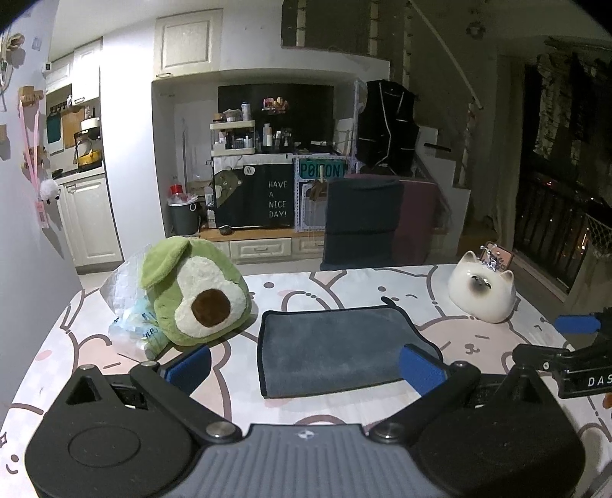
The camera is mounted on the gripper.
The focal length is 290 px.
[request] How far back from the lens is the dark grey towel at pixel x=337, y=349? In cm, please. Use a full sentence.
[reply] Along the camera's viewing axis, the dark grey towel at pixel x=337, y=349 is 47.1 cm out.
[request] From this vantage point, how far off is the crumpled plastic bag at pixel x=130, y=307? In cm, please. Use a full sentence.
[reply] Relative to the camera, the crumpled plastic bag at pixel x=130, y=307 sits at a depth of 41.8 cm.
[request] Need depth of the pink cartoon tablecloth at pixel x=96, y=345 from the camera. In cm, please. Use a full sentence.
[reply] The distance from the camera to the pink cartoon tablecloth at pixel x=96, y=345 comes out to 44.4 cm.
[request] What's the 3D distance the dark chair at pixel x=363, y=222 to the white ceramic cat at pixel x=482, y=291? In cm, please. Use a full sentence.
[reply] The direct distance between the dark chair at pixel x=363, y=222 and the white ceramic cat at pixel x=482, y=291 works out to 85.1 cm.
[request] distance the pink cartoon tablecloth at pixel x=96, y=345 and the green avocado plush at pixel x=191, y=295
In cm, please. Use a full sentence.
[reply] Taking depth into account, the pink cartoon tablecloth at pixel x=96, y=345 and the green avocado plush at pixel x=191, y=295 are 24.9 cm apart.
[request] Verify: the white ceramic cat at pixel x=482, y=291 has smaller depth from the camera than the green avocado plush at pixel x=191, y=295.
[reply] nope
